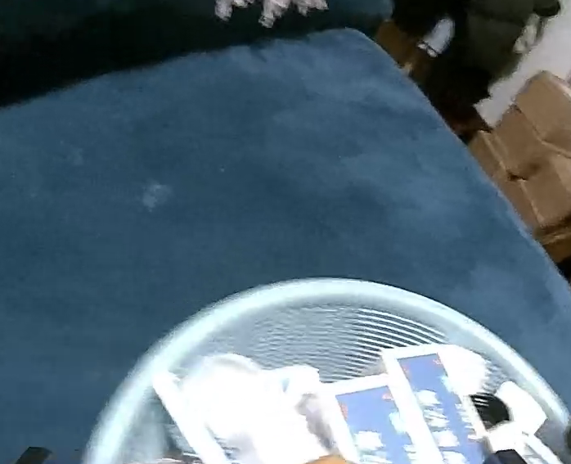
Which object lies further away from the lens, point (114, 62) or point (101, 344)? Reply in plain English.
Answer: Point (114, 62).
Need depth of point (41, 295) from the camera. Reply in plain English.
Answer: 27.6 cm, roughly.
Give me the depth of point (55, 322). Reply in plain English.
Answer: Point (55, 322) sits about 26.8 cm away.
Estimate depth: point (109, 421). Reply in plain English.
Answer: Point (109, 421) sits about 17.3 cm away.
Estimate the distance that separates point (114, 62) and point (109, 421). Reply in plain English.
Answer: Just about 35.9 cm.
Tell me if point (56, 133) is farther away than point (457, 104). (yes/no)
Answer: no
